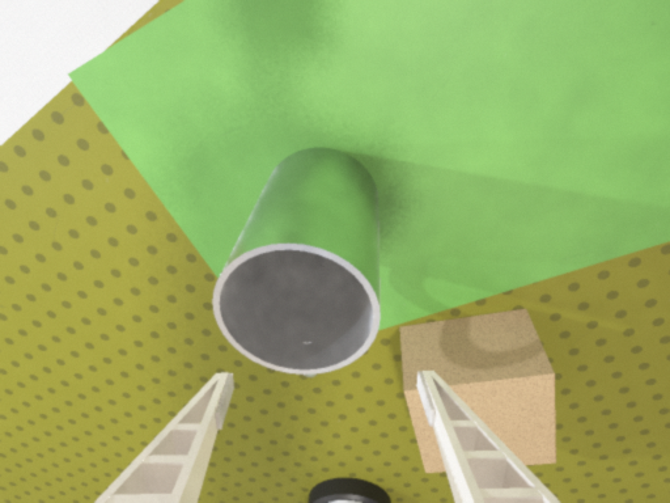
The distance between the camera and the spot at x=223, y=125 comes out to 27.6 cm.
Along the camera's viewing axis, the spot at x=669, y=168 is 26.9 cm out.
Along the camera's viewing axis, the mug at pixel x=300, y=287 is 27.5 cm out.
